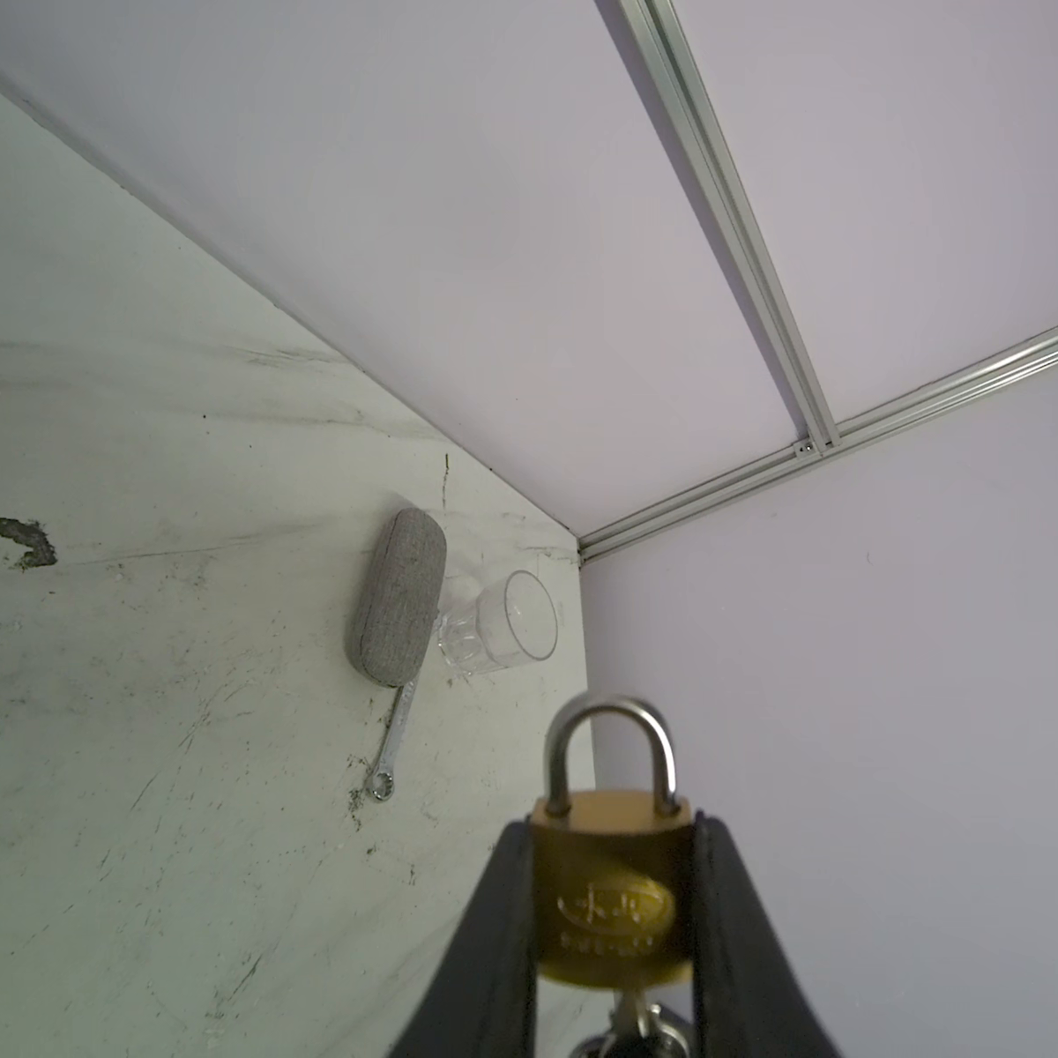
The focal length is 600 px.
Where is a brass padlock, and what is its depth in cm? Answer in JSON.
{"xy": [611, 839], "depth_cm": 8.1}
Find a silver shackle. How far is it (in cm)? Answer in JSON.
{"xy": [664, 784], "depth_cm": 9.4}
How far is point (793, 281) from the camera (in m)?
0.596
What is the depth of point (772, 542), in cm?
81.2
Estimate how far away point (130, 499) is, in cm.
37.7
